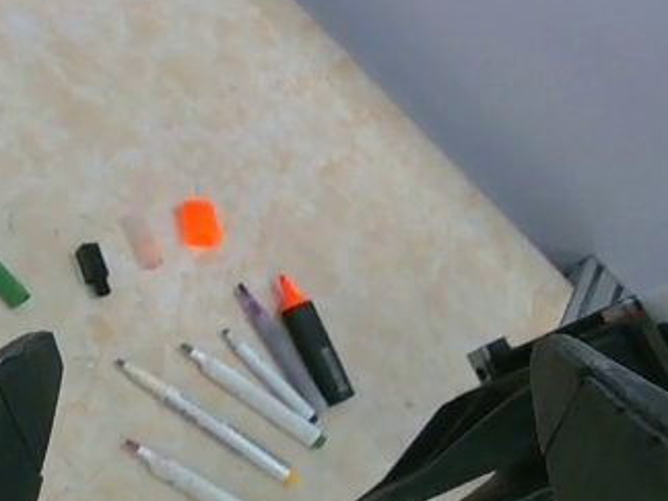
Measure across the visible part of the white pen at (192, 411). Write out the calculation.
True size ≈ 13.2 cm
Opposite edges: (118, 362), (295, 480)
Size in the image = √((295 − 118)² + (480 − 362)²) = 213 px
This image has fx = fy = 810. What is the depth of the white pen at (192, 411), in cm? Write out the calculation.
Distance from the camera = focal length × true size / size in the image = 810 × 13.2 / 213 = 50.2 cm
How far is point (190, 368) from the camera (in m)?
0.510
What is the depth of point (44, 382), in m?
0.140
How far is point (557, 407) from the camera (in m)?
0.134
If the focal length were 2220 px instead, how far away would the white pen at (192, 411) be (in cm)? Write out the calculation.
Distance from the camera = focal length × true size / size in the image = 2220 × 13.2 / 213 = 137.6 cm
